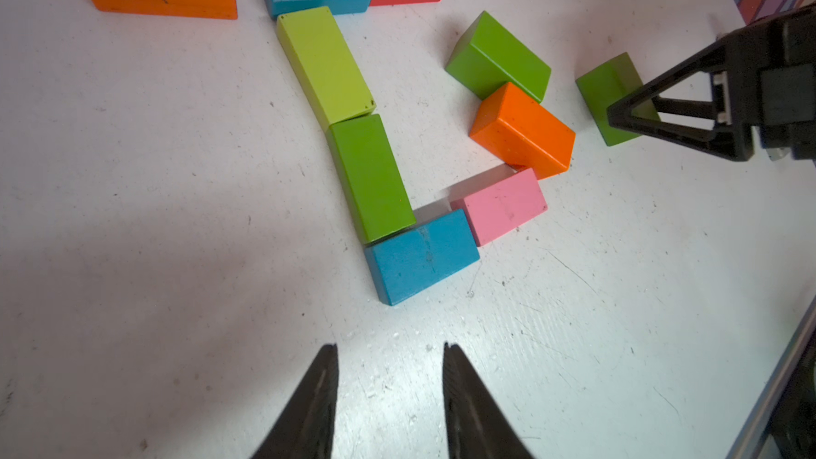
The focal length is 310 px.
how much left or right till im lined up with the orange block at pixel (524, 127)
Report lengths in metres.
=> 0.083 metres to the right.
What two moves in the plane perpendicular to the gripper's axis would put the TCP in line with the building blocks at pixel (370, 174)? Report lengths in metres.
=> 0.009 metres to the left, then 0.021 metres up.
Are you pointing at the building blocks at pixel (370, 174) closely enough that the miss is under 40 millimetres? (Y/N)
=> Y.
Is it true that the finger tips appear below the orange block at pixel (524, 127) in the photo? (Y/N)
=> Y.
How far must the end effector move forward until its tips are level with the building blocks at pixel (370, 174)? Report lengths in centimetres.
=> Approximately 8.4 centimetres.
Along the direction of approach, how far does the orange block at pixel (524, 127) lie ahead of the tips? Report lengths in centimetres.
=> Approximately 12.1 centimetres.
